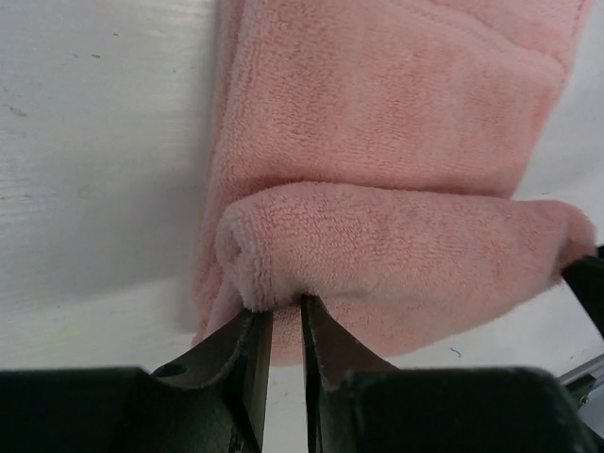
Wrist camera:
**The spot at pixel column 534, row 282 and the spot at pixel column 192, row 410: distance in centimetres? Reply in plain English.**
About 18.8 cm apart.

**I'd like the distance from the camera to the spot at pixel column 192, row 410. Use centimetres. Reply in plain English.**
Approximately 4.4 cm.

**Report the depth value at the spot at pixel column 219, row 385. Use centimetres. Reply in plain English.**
Roughly 6.0 cm from the viewpoint.

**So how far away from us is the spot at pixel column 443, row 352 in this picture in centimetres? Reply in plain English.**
Looks like 30.9 cm.

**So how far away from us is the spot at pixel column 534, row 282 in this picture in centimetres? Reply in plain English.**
The spot at pixel column 534, row 282 sits about 18.3 cm away.

